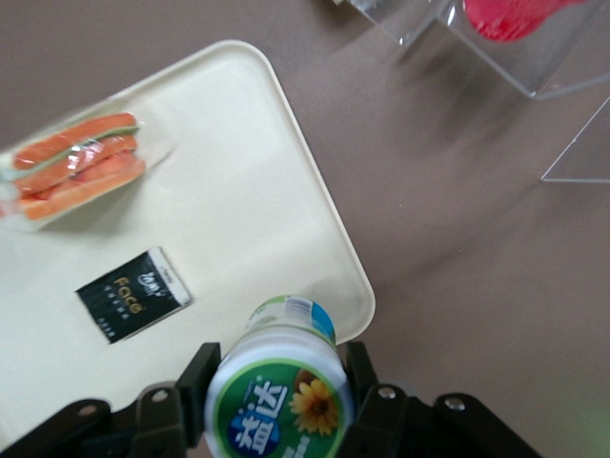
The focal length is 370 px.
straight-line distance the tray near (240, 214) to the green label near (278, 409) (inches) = 8.1
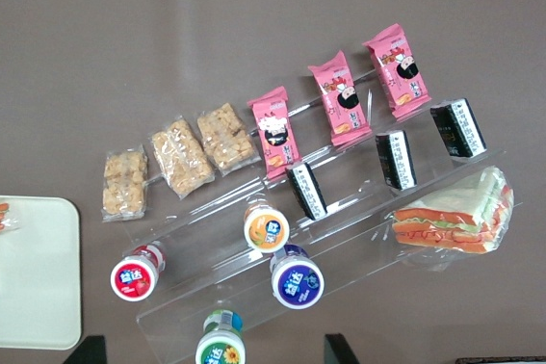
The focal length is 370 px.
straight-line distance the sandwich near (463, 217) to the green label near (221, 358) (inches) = 11.6
